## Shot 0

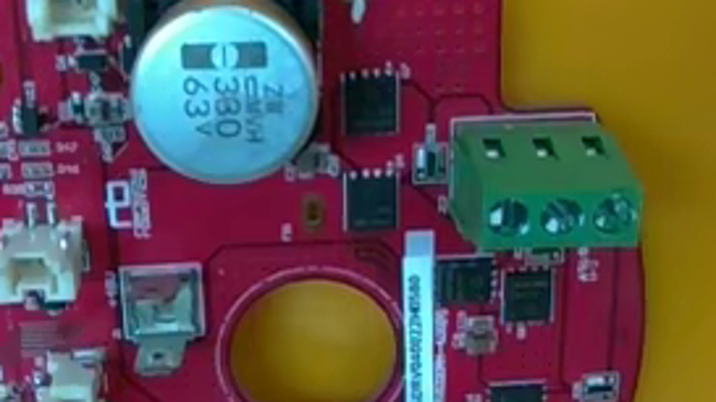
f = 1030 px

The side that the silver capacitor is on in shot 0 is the left.
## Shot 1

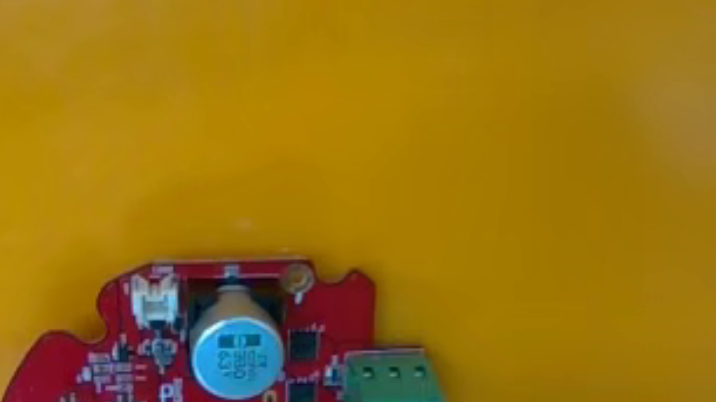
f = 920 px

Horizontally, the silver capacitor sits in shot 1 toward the left.
